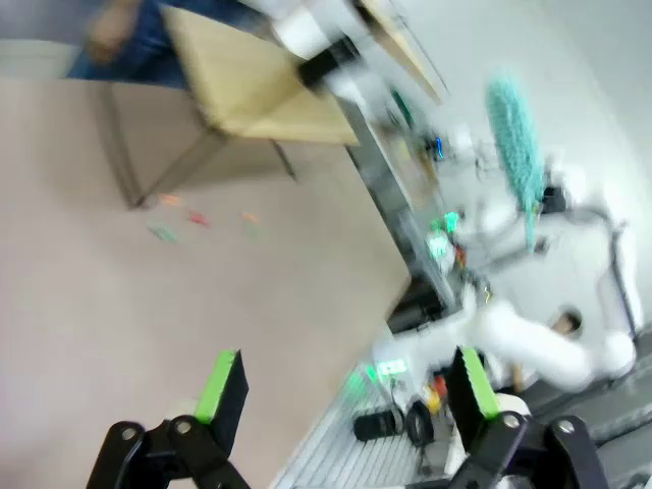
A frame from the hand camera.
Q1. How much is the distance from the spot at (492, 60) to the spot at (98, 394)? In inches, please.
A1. Roughly 142.3 in in a straight line.

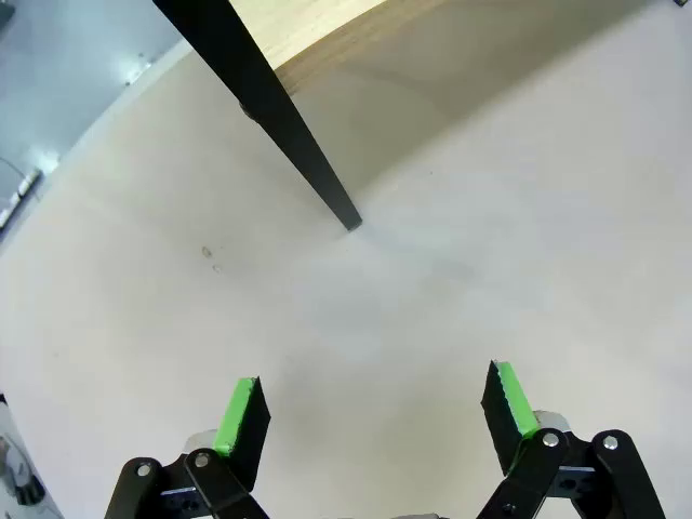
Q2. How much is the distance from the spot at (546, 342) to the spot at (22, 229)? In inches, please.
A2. Roughly 18.4 in in a straight line.

